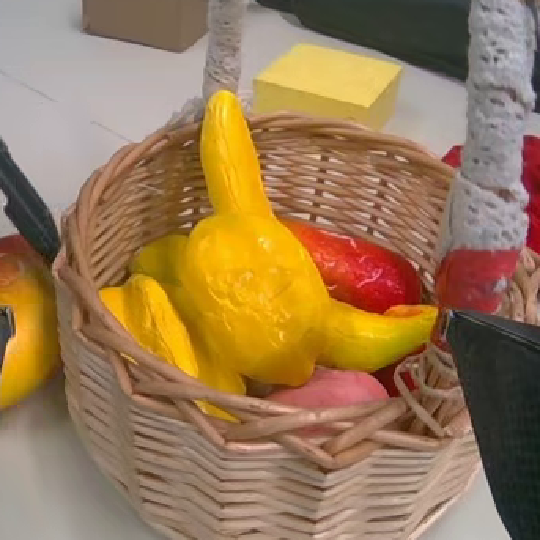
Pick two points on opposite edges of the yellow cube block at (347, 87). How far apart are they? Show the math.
Actual span ≈ 12.7 cm
Edges: (259, 75), (397, 94)
Span in the image = √((397 − 259)² + (94 − 75)²) = 139 px
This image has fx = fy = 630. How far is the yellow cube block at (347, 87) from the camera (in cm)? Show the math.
Distance = focal length × actual span / span in the image = 630 × 12.7 / 139 = 57.6 cm
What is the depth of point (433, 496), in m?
0.234
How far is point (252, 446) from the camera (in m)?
0.192
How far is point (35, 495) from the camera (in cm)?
26.7
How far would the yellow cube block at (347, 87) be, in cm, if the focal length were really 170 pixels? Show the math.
Distance = focal length × actual span / span in the image = 170 × 12.7 / 139 = 15.5 cm
